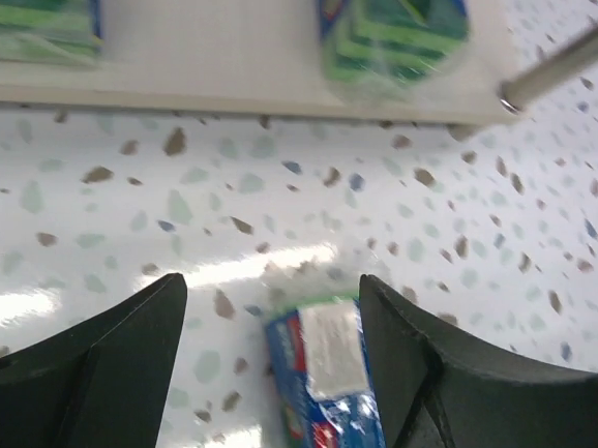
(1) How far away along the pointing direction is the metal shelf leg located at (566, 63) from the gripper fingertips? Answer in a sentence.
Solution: The along-axis distance from the fingertips to the metal shelf leg located at (566, 63) works out to 192 mm.
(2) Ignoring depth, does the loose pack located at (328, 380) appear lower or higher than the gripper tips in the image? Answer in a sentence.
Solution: In the image, the loose pack located at (328, 380) appears lower than the gripper tips.
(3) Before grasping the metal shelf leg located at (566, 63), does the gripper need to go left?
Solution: No.
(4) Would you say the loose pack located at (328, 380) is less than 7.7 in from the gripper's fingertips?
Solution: Yes.
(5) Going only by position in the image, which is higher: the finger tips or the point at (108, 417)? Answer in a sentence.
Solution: The finger tips are higher in the image.
